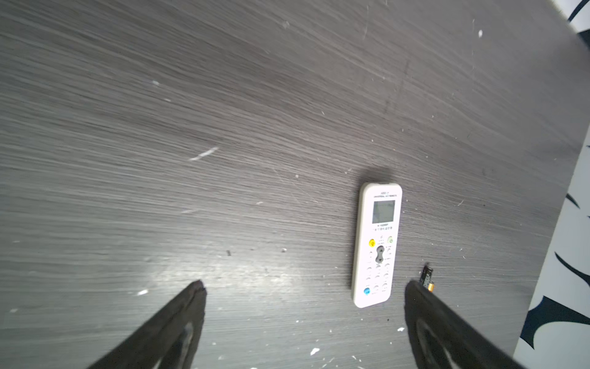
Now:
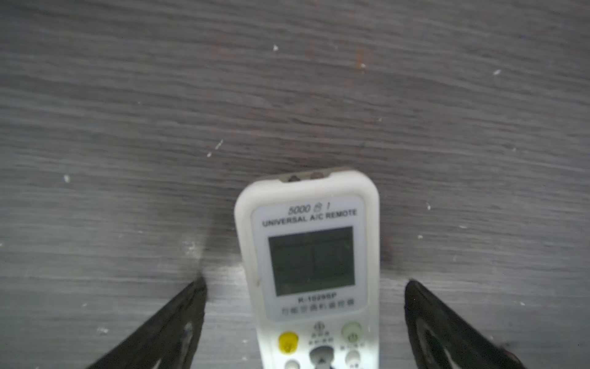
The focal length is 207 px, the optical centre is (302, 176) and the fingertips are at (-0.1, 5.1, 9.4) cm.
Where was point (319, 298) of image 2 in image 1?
[383, 225]
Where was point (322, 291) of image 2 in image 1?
[384, 223]
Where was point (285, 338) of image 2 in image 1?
[371, 241]
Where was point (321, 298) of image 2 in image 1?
[383, 225]
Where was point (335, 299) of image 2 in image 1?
[387, 226]
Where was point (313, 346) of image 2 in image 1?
[378, 245]
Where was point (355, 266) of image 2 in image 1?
[394, 214]
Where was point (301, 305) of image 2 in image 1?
[378, 227]
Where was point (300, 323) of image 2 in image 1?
[376, 235]
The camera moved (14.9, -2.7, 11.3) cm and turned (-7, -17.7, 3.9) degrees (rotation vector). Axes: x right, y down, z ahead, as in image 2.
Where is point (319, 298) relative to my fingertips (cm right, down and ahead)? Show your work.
Same point in image 1: (383, 225)
Lens distortion: small
Corrected for the turn = (383, 225) rotated by (7, 17.7, -3.9) degrees = (470, 197)
Parallax in x = 470 - 319 = 151 px
Pixels from centre = 470 - 302 = 168 px
Depth = (focal length × move right - pixels from centre × move ahead) / parallax = (207 × 14.9 - 168 × 11.3) / 151 = (3084.3 - 1898.4) / 151 = 1185.9 / 151 = 7.9 cm
Right of the camera ≈ 0.7 cm
Down from the camera ≈ 4.3 cm
Offset = (right, down, depth) - fingertips = (0.7, 4.3, 7.9) - (-0.1, 5.1, 9.4) = (0.8, -0.8, -1.5) cm
Would closing now pinch that exact spot? maybe
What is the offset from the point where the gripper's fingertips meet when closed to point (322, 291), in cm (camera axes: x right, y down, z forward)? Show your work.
Same point in image 1: (384, 223)
Lens distortion: small
Corrected for the turn = (384, 223) rotated by (7, 17.7, -3.9) degrees = (472, 194)
Parallax in x = 472 - 322 = 150 px
Pixels from centre = 472 - 302 = 170 px
Depth = (focal length × move right - pixels from centre × move ahead) / parallax = (207 × 14.9 - 170 × 11.3) / 150 = (3084.3 - 1921) / 150 = 1163.3 / 150 = 7.8 cm
Right of the camera ≈ 0.8 cm
Down from the camera ≈ 4.0 cm
Offset = (right, down, depth) - fingertips = (0.8, 4.0, 7.8) - (-0.1, 5.1, 9.4) = (0.9, -1.1, -1.6) cm
Would closing now pinch that exact spot? maybe
